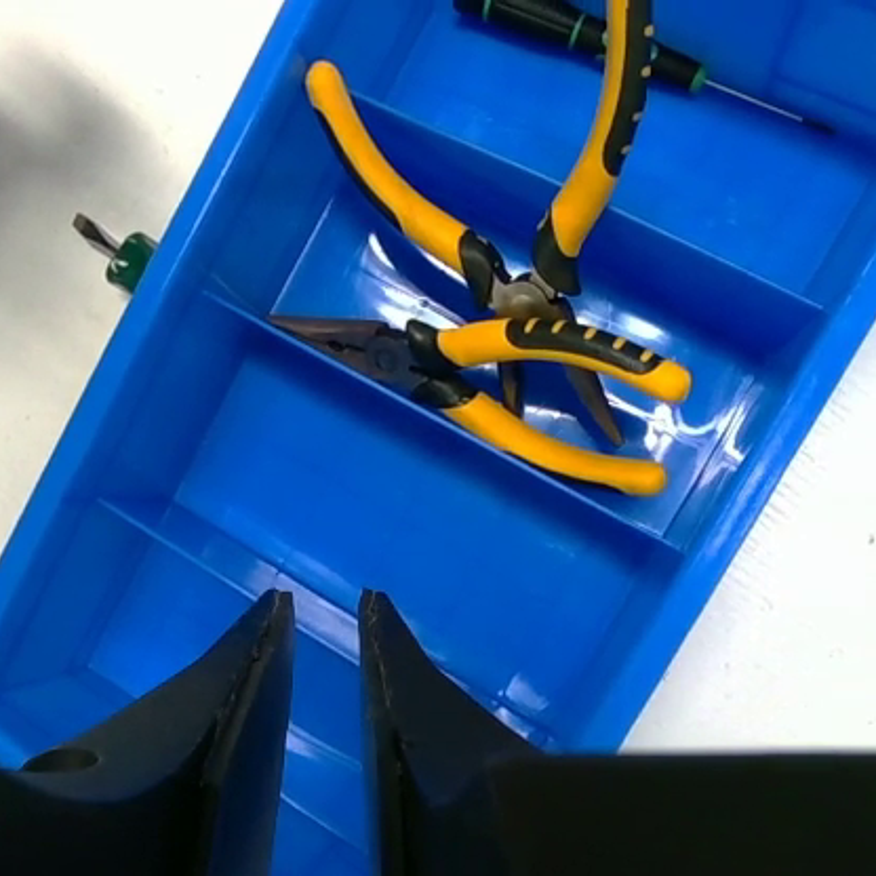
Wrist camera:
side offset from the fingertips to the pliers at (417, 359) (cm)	right by 2.6
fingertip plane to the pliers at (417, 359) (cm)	15.0
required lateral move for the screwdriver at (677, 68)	right
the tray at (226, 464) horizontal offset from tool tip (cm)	left by 5.0
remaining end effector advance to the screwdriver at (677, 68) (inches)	9.2
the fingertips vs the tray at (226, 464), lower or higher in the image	lower
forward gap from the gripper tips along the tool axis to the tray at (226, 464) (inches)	6.0
